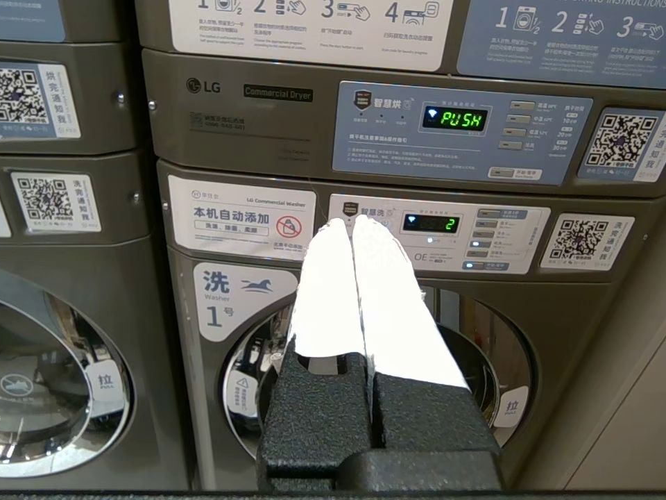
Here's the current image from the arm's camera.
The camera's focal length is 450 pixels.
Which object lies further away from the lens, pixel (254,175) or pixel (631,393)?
Pixel (631,393)

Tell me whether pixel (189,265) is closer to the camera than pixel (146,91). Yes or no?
No

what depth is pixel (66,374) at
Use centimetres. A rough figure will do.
76 cm

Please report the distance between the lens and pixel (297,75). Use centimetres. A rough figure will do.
48 cm

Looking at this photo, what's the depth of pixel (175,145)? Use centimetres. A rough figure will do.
54 cm

